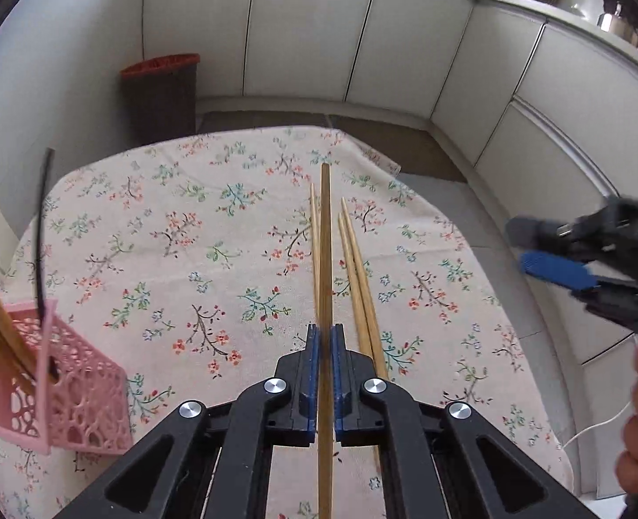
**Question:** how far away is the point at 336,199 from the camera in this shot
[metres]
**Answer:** Roughly 0.30 metres.

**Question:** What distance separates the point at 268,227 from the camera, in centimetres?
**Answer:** The point at 268,227 sits about 26 centimetres away.

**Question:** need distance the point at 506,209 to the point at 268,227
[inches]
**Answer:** Somewhere around 31 inches.

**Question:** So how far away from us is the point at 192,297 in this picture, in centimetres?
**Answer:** It's roughly 21 centimetres from the lens.

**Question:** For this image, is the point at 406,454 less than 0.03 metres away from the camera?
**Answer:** no

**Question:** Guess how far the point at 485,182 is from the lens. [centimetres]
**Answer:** Maybe 78 centimetres.

